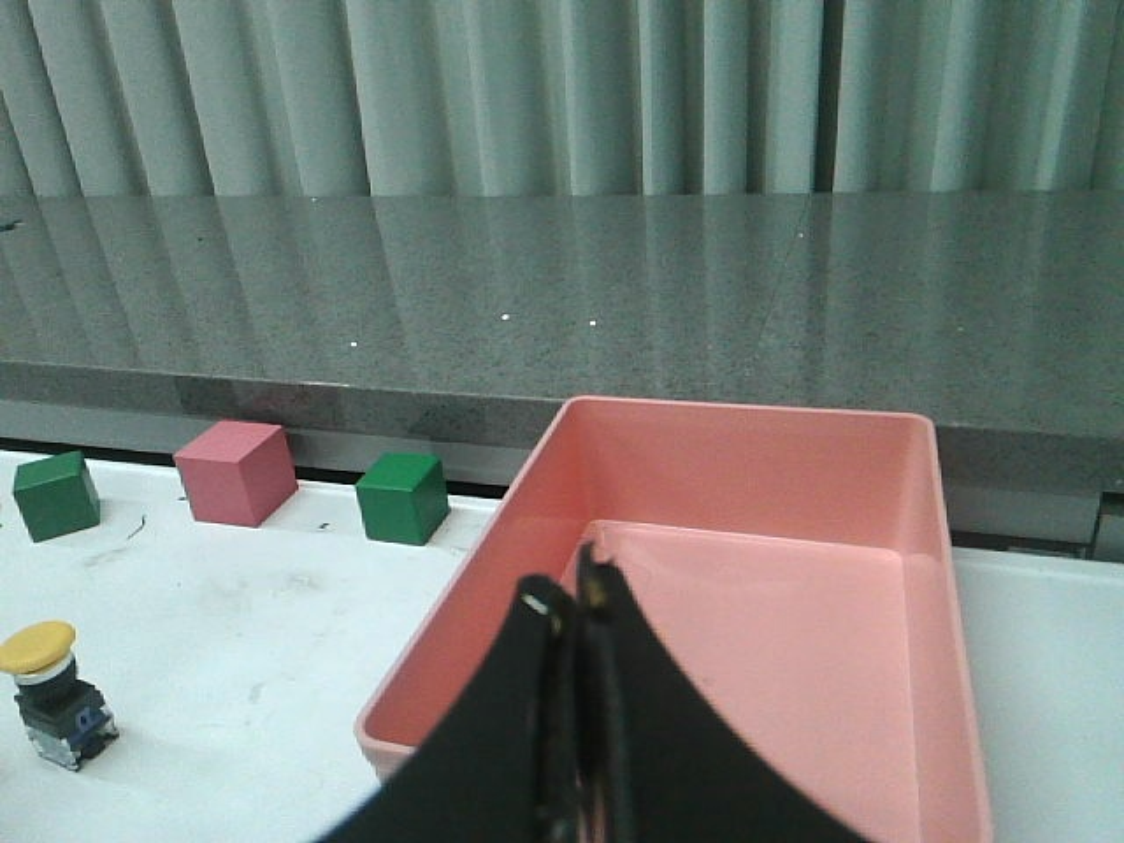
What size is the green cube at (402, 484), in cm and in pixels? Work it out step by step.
Physical size: about 6.7 cm
Opposite edges: (402, 453), (402, 541)
Size in the image = 541 - 453 = 88 px
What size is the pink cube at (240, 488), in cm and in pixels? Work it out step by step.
Physical size: about 9.1 cm
Opposite edges: (223, 422), (250, 526)
Size in the image = sqrt((250 - 223)^2 + (526 - 422)^2) = 107 px
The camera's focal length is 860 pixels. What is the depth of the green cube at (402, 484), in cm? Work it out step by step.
Depth = focal length * physical size / size in the image = 860 * 6.7 / 88 = 65.5 cm
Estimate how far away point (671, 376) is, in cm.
65.2
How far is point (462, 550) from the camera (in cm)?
63.3
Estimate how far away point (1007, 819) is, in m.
0.40
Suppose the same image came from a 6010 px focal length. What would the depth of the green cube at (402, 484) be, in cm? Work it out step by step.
Depth = focal length * physical size / size in the image = 6010 * 6.7 / 88 = 457.6 cm
